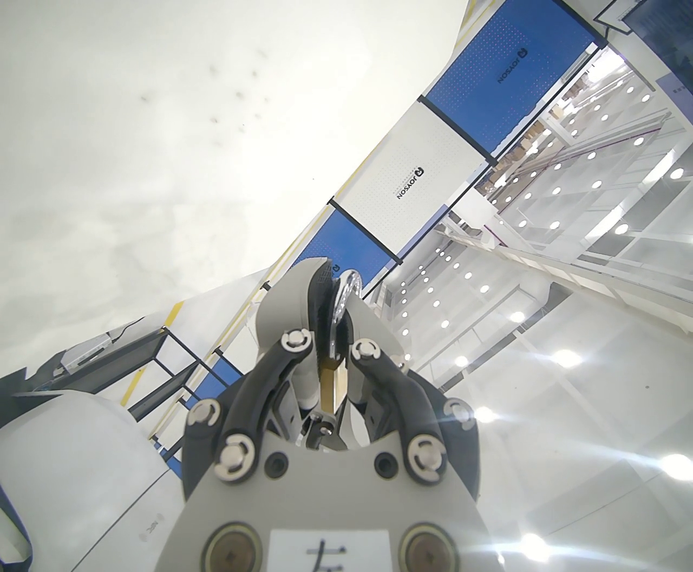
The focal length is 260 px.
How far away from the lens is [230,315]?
369.5 centimetres

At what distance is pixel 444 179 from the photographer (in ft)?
8.729

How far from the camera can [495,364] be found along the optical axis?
7.851m

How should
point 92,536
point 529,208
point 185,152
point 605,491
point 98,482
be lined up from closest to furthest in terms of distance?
point 185,152, point 92,536, point 98,482, point 605,491, point 529,208

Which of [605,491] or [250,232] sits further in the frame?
[605,491]

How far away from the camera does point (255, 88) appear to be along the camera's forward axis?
0.601 ft

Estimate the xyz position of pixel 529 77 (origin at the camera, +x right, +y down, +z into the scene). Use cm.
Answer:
(176.0, -190.5, 218.9)

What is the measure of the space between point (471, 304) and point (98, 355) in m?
10.416

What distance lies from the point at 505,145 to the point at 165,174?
310.6 centimetres

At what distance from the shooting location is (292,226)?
542 mm

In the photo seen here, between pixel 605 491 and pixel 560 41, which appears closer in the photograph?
pixel 560 41

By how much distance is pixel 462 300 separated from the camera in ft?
33.040

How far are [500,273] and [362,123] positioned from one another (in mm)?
10846

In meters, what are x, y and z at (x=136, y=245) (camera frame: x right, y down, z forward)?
(-0.176, -0.036, 0.221)

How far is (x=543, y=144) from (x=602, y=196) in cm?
449.3

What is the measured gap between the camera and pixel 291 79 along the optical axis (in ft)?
0.664

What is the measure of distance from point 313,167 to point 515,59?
3095mm

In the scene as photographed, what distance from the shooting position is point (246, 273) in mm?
556

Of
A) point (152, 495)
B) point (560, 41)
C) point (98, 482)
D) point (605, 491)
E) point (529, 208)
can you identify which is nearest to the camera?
point (98, 482)

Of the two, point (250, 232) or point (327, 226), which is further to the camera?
point (327, 226)

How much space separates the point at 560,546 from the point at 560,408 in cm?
278.6

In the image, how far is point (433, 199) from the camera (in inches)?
108.05

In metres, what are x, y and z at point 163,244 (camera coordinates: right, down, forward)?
(-0.171, -0.041, 0.250)
